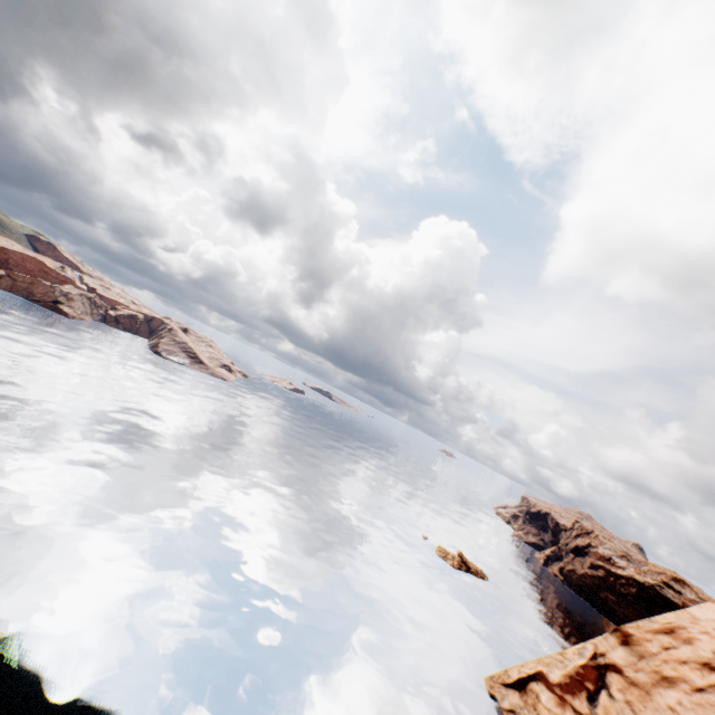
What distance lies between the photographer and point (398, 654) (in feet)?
116

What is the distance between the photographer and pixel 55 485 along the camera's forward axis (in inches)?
1387

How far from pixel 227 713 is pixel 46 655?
11.3 metres

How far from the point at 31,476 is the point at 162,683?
81.4 feet

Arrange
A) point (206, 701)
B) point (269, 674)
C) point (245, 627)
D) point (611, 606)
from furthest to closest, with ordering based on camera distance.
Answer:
point (611, 606) → point (245, 627) → point (269, 674) → point (206, 701)

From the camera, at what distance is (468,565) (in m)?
66.3

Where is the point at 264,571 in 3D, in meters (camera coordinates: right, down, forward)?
(-9.84, 22.57, 37.72)

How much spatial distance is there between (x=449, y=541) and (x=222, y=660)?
6303 centimetres

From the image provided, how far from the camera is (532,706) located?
112ft

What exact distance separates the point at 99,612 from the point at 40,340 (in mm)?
76108

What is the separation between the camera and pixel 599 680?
36.8 meters

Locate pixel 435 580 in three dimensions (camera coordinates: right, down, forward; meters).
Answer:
(12.08, 34.68, 55.62)

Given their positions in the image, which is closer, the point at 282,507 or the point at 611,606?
the point at 282,507

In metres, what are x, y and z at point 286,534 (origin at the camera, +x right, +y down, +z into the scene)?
(-9.41, 23.50, 47.44)

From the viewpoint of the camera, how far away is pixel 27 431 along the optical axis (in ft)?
137

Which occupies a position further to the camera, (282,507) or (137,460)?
(282,507)

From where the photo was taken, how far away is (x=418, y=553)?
62.9m

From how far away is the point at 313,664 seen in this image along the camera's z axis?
2930 centimetres

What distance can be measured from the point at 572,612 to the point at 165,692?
79895 mm

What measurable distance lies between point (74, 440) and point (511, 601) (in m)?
71.9

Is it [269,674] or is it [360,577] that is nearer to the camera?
[269,674]

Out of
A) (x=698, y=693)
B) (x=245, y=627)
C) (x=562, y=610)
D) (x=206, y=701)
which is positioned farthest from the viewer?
(x=562, y=610)

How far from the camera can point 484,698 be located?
115 ft
